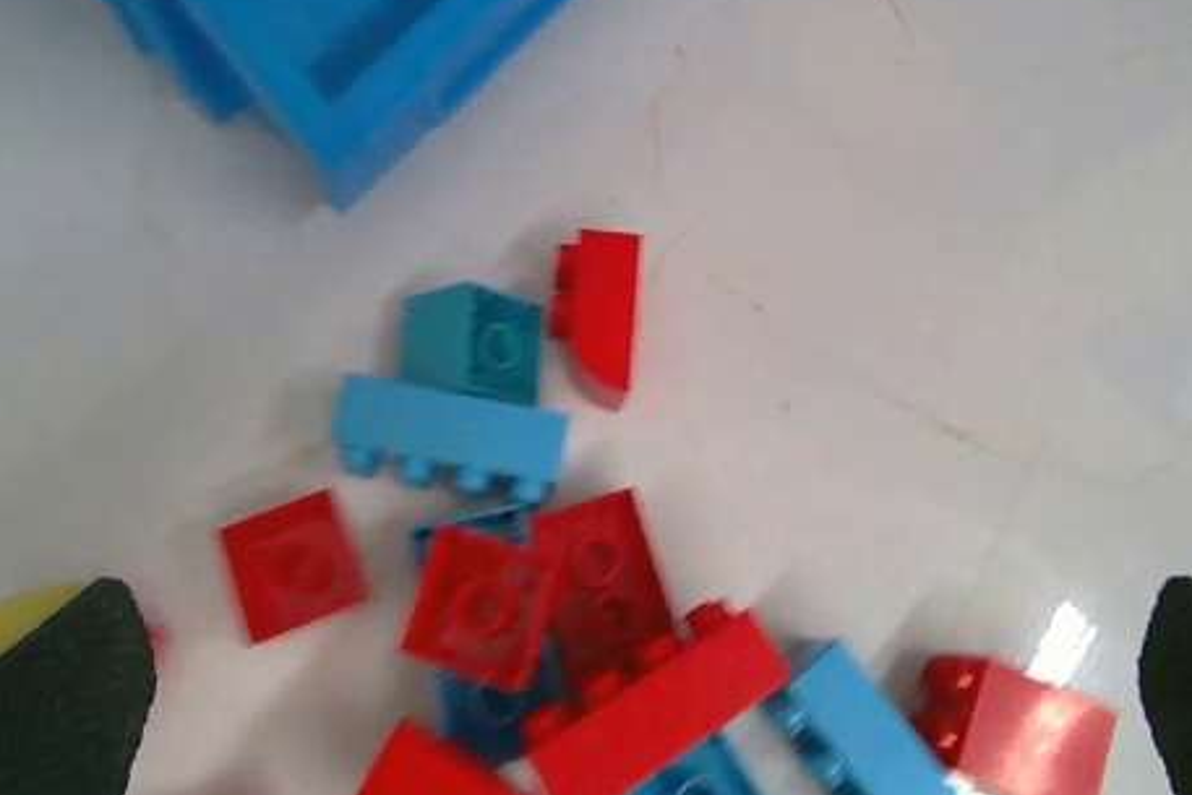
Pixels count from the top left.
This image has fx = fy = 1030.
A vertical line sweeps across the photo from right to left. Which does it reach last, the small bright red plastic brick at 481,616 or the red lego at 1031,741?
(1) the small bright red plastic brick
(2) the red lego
(1)

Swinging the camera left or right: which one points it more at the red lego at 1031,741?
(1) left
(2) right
(2)

